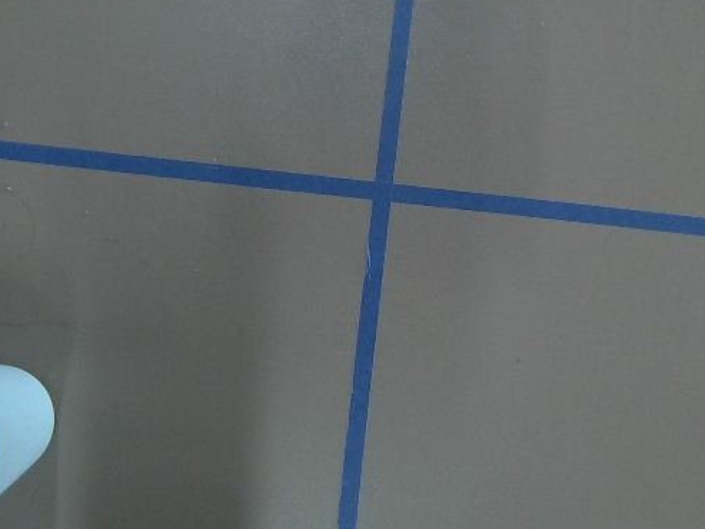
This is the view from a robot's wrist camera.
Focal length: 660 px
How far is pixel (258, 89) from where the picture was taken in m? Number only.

0.363

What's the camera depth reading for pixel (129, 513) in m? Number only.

0.348

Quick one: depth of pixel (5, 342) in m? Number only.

0.350

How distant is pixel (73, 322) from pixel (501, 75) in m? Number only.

0.270

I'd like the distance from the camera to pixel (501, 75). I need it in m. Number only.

0.370

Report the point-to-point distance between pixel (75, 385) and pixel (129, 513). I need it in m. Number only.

0.075

